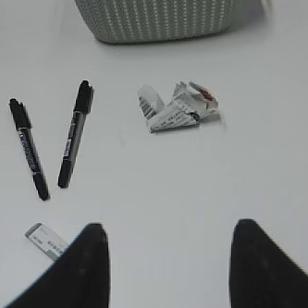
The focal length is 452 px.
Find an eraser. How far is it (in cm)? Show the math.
Position in the image: (46, 240)
Edges: (39, 248), (54, 231)
Span in pixels = √((54 - 39)² + (248 - 231)²) = 23 px
Actual span ≈ 1.8 cm
Depth = focal length × actual span / span in pixels = 452 × 1.8 / 23 = 35.4 cm
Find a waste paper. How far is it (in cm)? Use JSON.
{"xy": [179, 107], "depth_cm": 44.0}
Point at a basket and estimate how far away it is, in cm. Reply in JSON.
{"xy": [156, 0], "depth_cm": 47.7}
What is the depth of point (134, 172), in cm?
41.6
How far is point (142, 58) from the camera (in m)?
0.516
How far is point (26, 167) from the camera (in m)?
0.431
